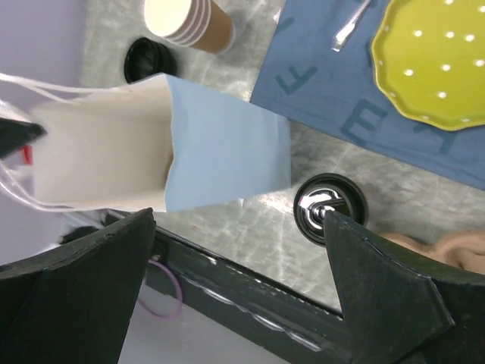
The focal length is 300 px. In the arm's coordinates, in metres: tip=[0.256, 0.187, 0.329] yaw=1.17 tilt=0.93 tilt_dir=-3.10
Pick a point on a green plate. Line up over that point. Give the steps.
Green plate: pixel (428, 45)
Going straight down, the gripper lands at: (340, 185)
Error right in the image ≈ 0.081 m
Error up in the image ≈ 0.169 m
Image right, in the arm's axes = (cos(yaw), sin(yaw)) = (cos(1.17), sin(1.17)) = (0.390, 0.921)
Image up, in the arm's axes = (-sin(yaw), cos(yaw)) = (-0.921, 0.390)
Move = error right × image right + error up × image up = 0.081 × (0.390, 0.921) + 0.169 × (-0.921, 0.390) = (-0.124, 0.141) m
Goal = tip + move = (0.256, 0.187) + (-0.124, 0.141) = (0.132, 0.328) m
Distance to move = √((-0.124)² + 0.141²) = 0.188 m
Lined up before the move (within 0.02 m)? 0.188 ≥ 0.02, so no
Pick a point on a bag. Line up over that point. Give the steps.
Bag: pixel (162, 143)
Going straight down, the gripper lands at: (340, 185)
Error right in the image ≈ -0.302 m
Error up in the image ≈ 0.056 m
Image right, in the arm's axes = (cos(yaw), sin(yaw)) = (cos(1.17), sin(1.17)) = (0.390, 0.921)
Image up, in the arm's axes = (-sin(yaw), cos(yaw)) = (-0.921, 0.390)
Move = error right × image right + error up × image up = -0.302 × (0.390, 0.921) + 0.056 × (-0.921, 0.390) = (-0.169, -0.256) m
Goal = tip + move = (0.256, 0.187) + (-0.169, -0.256) = (0.087, -0.069) m
Distance to move = √((-0.169)² + (-0.256)²) = 0.307 m
Lined up before the move (within 0.02 m)? 0.307 ≥ 0.02, so no
